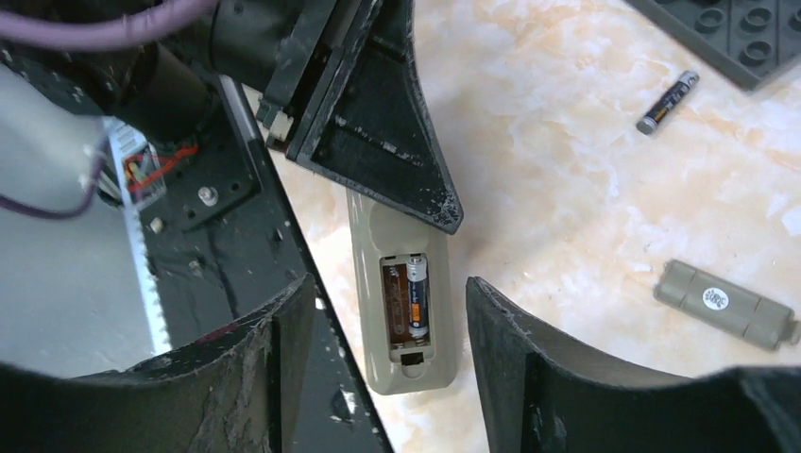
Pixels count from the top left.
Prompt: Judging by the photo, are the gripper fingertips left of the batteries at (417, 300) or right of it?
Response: Left

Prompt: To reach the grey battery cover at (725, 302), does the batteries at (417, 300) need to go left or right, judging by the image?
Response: Right

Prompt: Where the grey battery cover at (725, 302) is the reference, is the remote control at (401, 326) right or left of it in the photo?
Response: Left

